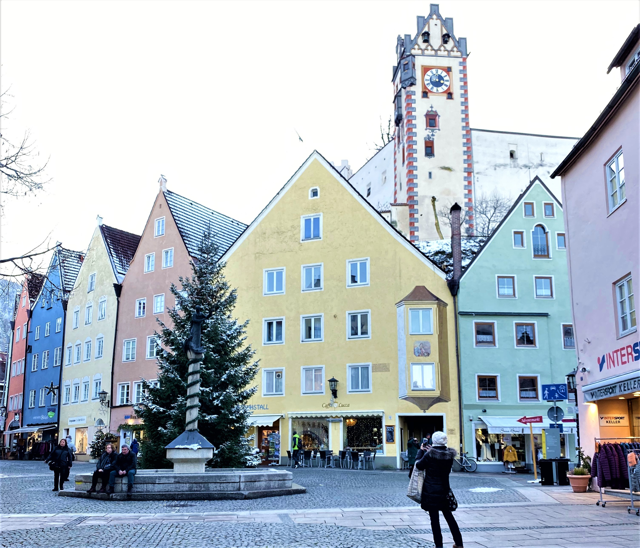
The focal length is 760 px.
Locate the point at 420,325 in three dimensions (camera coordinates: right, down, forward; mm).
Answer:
(4883, 2470, 36750)

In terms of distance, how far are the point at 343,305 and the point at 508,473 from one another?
39.4 feet

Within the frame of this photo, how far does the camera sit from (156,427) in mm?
26562

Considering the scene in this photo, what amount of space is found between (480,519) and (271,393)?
995 inches

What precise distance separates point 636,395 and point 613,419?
123cm

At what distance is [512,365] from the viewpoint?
36812mm

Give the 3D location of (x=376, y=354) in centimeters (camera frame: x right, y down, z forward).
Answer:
(278, 393, 3731)

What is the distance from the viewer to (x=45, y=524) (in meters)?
13.6

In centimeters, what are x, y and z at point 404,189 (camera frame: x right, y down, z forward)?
(656, -658, 5906)

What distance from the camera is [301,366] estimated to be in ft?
127

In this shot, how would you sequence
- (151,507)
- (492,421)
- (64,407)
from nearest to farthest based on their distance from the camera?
(151,507) → (492,421) → (64,407)

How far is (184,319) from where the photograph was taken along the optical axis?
93.1ft

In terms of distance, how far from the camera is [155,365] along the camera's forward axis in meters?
44.9

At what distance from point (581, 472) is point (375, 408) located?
17493 millimetres

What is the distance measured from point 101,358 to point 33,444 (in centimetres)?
1206

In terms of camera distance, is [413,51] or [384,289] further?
[413,51]

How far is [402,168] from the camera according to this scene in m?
59.9

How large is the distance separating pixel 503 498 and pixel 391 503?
10.3 feet

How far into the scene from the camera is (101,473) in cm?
1823

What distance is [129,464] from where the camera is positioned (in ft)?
59.2

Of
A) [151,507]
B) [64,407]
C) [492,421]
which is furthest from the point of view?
[64,407]

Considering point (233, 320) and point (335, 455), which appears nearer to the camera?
point (233, 320)

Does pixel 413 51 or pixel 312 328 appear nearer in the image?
pixel 312 328
